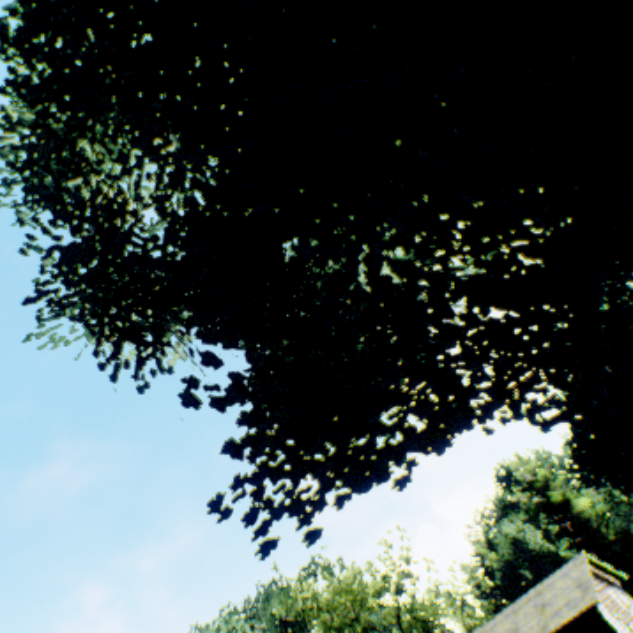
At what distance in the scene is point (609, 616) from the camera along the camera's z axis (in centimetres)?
3072

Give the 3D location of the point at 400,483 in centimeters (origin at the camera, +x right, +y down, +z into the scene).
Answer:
(121, 264, 894)

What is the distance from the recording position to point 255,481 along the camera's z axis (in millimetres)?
12113

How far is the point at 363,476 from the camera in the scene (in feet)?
31.3

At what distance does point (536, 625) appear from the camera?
103 feet

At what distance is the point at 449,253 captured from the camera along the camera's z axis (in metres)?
14.3

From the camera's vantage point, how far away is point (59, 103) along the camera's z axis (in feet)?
47.5

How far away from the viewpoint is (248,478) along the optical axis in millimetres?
12325

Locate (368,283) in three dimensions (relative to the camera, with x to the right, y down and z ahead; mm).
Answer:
(928, -605, 11694)

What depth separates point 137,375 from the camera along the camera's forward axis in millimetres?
15963

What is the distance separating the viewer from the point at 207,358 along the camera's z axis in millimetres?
12351
